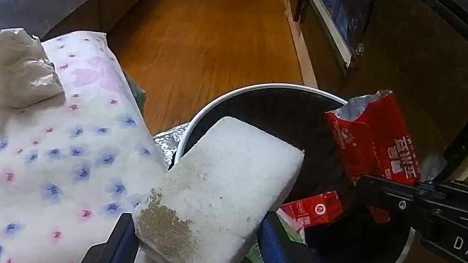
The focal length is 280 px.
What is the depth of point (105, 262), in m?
0.080
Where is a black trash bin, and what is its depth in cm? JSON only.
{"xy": [267, 89], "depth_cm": 25.0}
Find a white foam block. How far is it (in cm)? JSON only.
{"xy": [219, 200], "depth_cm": 11.2}
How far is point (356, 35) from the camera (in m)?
0.528
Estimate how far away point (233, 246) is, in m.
0.100
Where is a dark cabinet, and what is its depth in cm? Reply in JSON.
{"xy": [423, 53], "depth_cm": 25.9}
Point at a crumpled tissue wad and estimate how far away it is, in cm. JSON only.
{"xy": [21, 76], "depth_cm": 19.1}
